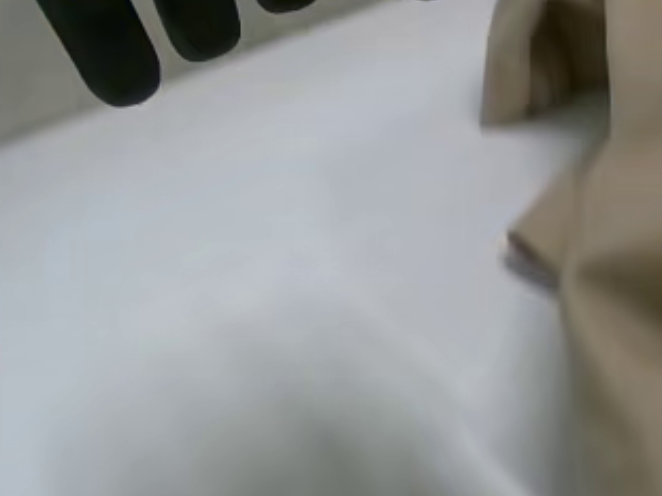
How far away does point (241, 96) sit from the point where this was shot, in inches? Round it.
Roughly 24 inches from the viewpoint.
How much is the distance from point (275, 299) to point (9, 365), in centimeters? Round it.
They're about 11 centimeters apart.
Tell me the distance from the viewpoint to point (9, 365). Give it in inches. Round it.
That's 14 inches.
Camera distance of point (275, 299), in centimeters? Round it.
Approximately 33 centimeters.
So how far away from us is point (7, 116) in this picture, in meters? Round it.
Roughly 0.66 meters.
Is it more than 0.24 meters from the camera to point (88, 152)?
Yep.
